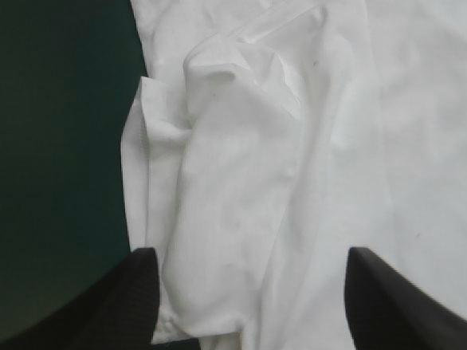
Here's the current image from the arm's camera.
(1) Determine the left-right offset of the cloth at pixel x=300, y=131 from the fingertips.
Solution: Approximately 1.2 inches to the right.
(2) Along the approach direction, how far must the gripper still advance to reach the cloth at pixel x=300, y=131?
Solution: Looks like 5.9 inches.
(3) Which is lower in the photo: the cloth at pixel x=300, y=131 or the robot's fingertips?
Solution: In the photo, the robot's fingertips appear lower than the cloth at pixel x=300, y=131.
